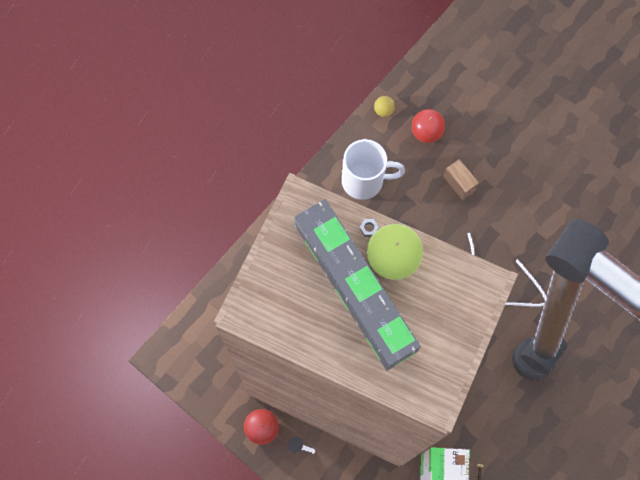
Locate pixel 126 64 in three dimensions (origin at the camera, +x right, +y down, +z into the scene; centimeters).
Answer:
(-57.6, -52.2, 285.4)

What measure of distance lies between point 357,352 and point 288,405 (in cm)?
48.9

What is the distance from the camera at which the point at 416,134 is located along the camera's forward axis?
1815mm

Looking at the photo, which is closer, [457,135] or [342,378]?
[342,378]

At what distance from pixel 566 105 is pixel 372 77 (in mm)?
1052

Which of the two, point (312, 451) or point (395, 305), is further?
point (312, 451)

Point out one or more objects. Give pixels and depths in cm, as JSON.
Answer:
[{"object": "key", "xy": [298, 445], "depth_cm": 168.0}, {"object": "block", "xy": [460, 179], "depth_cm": 178.1}]

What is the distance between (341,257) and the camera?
3.597 ft

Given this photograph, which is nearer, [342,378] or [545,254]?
[342,378]

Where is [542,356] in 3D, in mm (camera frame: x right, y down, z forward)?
(370, 194, 1595)

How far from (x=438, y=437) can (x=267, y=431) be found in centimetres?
56.3

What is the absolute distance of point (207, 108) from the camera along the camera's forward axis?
110.85 inches

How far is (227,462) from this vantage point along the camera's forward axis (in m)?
2.527

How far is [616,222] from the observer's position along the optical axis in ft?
5.920

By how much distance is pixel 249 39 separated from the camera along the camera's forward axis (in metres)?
2.881

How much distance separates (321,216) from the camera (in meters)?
1.110

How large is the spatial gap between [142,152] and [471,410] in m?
1.439

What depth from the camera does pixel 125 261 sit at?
2681mm
